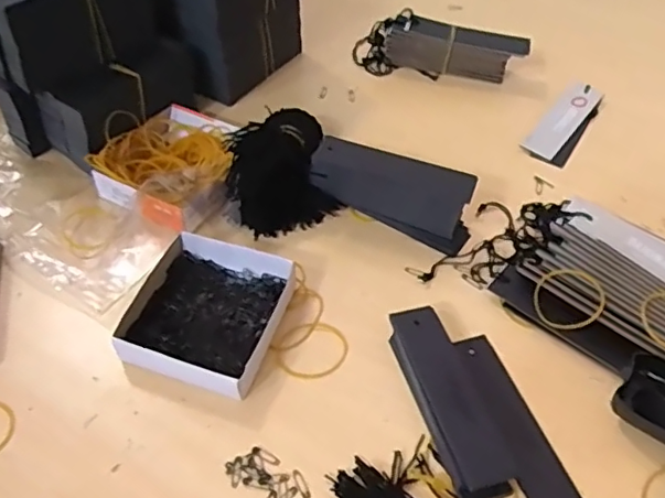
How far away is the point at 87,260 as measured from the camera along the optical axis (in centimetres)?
48.8

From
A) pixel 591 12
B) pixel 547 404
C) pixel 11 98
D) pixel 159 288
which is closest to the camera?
pixel 547 404

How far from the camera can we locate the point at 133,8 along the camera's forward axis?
0.52 m

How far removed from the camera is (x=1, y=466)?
0.39 m

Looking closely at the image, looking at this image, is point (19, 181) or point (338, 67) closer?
point (19, 181)

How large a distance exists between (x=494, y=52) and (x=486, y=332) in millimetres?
330

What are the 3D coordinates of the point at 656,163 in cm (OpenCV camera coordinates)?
(30.1, -7.9, 58.2)

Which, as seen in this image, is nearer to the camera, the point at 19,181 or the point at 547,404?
the point at 547,404

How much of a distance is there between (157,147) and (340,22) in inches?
11.38

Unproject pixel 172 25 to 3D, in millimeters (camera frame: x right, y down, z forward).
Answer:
(-141, -197, 545)

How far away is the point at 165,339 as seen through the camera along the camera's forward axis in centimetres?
43.5

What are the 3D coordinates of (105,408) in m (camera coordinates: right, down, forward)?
(-0.152, 0.106, 0.412)

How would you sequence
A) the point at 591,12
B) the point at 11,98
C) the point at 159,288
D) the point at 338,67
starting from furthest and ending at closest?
the point at 591,12
the point at 338,67
the point at 11,98
the point at 159,288

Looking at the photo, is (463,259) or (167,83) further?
(167,83)

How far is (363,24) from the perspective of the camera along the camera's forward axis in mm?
721

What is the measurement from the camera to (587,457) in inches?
15.51

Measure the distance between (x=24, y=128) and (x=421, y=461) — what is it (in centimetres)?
43.2

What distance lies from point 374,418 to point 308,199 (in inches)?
7.56

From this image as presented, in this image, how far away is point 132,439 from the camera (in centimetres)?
40.2

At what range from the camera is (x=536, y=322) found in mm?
450

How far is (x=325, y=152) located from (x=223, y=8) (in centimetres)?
16.3

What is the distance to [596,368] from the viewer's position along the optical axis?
42.5cm

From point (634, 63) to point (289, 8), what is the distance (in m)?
0.38
